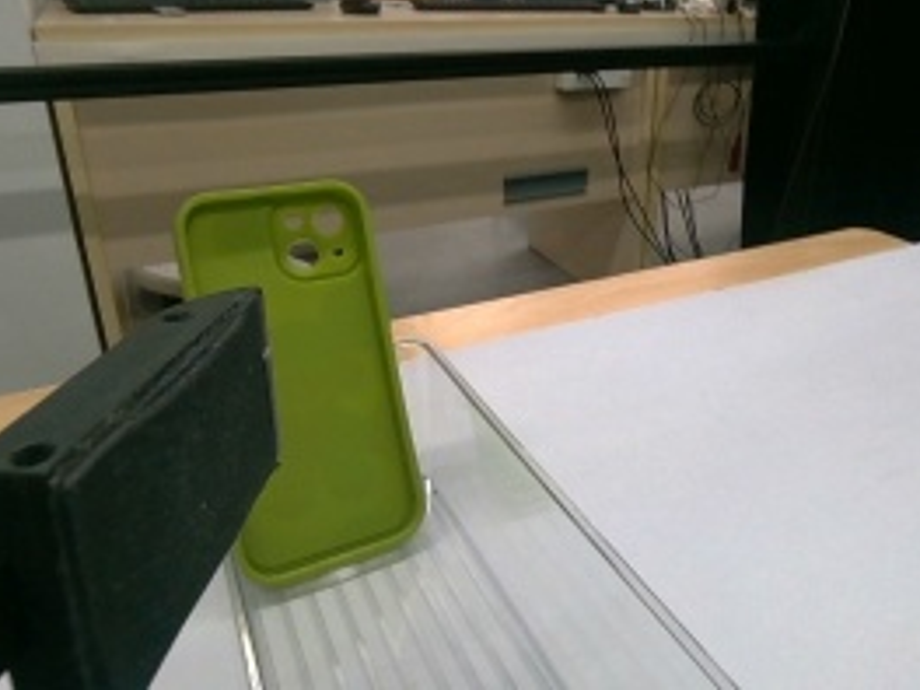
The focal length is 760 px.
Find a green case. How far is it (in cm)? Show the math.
Location: (278, 239)
Edges: (263, 188), (339, 566)
Span in pixels = sqrt((339 - 263)^2 + (566 - 188)^2) = 386 px
Actual span ≈ 15.4 cm
Depth = focal length * actual span / span in pixels = 760 * 15.4 / 386 = 30.3 cm
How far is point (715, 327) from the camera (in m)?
0.516
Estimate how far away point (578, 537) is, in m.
0.229
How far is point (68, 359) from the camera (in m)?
1.311
